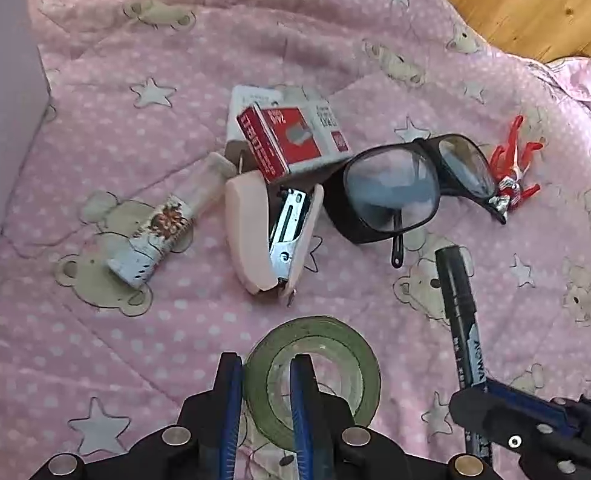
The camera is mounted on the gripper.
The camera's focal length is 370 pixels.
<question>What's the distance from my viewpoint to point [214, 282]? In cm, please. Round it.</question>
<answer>Approx. 17 cm.</answer>
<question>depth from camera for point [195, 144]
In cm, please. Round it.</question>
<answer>Approx. 20 cm.</answer>
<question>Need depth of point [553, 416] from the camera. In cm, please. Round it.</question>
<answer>Approx. 12 cm.</answer>
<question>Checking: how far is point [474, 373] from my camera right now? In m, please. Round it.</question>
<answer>Approx. 0.15 m.</answer>
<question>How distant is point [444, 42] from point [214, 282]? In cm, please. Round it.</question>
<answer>Approx. 31 cm.</answer>
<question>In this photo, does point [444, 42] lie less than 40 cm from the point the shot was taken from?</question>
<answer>Yes.</answer>
